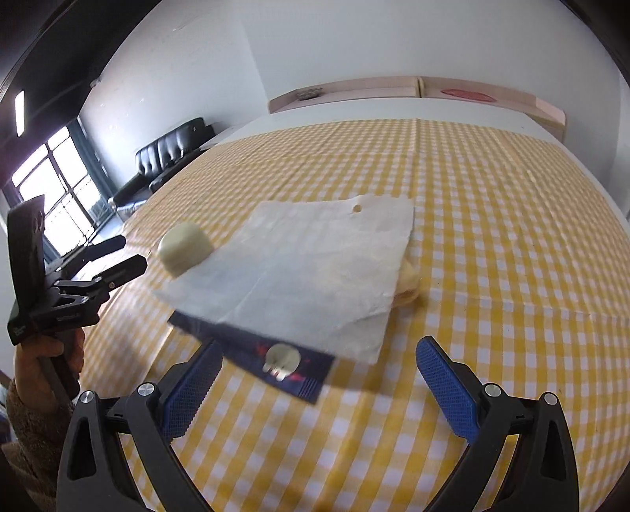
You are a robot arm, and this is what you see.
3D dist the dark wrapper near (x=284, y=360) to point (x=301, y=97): 152.7 centimeters
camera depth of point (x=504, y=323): 14.2 centimeters
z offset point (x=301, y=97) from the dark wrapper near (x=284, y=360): 103.1 centimeters
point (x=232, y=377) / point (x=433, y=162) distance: 38.3 centimeters
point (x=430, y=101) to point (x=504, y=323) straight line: 88.5 centimeters
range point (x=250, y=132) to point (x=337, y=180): 62.5 centimeters
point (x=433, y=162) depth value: 31.9 centimeters
